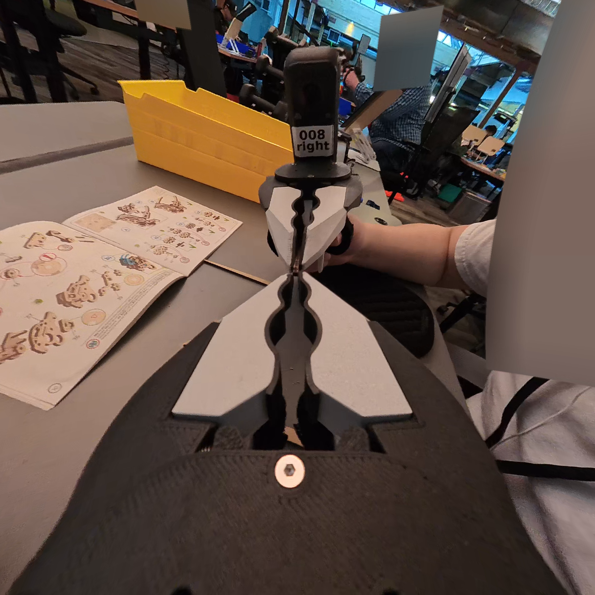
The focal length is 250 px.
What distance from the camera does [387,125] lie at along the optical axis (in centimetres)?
169.5

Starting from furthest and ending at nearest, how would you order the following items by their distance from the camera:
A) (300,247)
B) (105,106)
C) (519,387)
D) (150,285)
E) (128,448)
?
(105,106)
(519,387)
(150,285)
(300,247)
(128,448)

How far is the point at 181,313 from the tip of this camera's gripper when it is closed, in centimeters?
13.7

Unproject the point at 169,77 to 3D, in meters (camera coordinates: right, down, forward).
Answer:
(-1.918, -3.317, 3.755)

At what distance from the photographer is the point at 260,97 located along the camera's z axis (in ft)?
2.913

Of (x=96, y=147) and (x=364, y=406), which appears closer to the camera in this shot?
(x=364, y=406)

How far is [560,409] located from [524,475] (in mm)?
63

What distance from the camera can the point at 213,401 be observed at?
0.068m

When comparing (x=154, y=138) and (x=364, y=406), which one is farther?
(x=154, y=138)

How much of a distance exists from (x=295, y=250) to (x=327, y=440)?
0.145 meters

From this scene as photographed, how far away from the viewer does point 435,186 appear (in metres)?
4.290

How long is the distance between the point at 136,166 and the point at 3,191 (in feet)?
0.573

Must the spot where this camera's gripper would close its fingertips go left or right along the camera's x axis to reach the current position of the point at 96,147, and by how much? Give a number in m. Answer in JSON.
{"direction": "left", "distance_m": 0.326}

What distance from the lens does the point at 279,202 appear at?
0.197m

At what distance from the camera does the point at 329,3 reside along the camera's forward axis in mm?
4821

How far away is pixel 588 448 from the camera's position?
0.187m

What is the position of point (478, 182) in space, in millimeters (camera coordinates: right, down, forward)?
(3029, -1927, 4189)

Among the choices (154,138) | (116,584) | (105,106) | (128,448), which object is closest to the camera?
(116,584)

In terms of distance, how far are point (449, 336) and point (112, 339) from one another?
6.048 ft

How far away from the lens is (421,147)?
1636 mm

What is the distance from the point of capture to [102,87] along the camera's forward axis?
2.827m

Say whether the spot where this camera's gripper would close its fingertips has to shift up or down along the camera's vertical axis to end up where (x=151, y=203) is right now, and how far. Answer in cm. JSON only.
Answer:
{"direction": "up", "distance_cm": 11.5}

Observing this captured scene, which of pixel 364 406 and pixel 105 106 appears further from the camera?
pixel 105 106

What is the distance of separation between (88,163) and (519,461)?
0.619 m

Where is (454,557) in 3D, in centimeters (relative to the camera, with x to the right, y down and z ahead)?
(2.5, 4.2, 4.0)

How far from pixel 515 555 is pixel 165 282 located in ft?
0.839

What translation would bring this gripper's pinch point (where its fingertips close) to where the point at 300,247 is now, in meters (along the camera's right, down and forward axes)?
(0.003, -0.018, 0.009)
